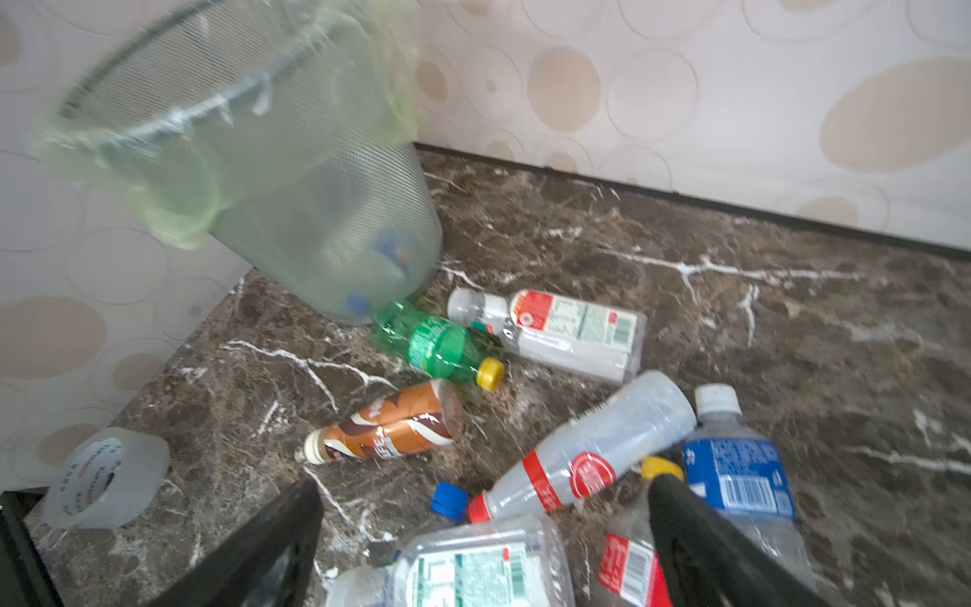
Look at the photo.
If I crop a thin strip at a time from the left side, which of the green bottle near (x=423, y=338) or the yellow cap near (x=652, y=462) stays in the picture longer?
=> The yellow cap
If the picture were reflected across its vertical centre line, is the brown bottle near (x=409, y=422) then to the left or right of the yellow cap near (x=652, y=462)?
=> Right
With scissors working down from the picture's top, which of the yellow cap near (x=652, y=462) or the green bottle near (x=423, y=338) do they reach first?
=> The green bottle
